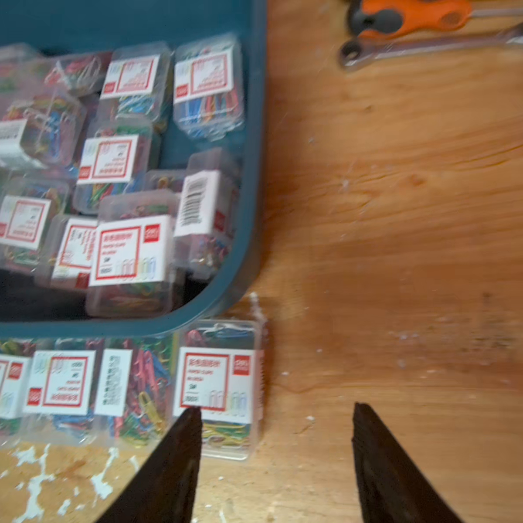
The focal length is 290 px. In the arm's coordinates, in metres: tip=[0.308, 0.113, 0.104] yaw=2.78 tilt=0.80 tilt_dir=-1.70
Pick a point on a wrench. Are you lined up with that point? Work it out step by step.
Wrench: at (445, 42)
Going straight down, the gripper lands at: (315, 391)
Offset right in the image ~ 0.103 m
Offset up in the image ~ 0.223 m
Image right, in the arm's axes = (cos(yaw), sin(yaw)) = (cos(2.78), sin(2.78)) = (-0.935, 0.354)
Image up, in the arm's axes = (-sin(yaw), cos(yaw)) = (-0.354, -0.935)
Move = offset right * image right + offset up * image up = 0.103 * (-0.935, 0.354) + 0.223 * (-0.354, -0.935) = (-0.175, -0.172) m
New position = tip + move = (0.308, 0.113) + (-0.175, -0.172) = (0.133, -0.059) m
Length of the move = sqrt((-0.175)**2 + (-0.172)**2) = 0.245 m
Lined up (within 0.02 m)? 0.245 >= 0.02, so no
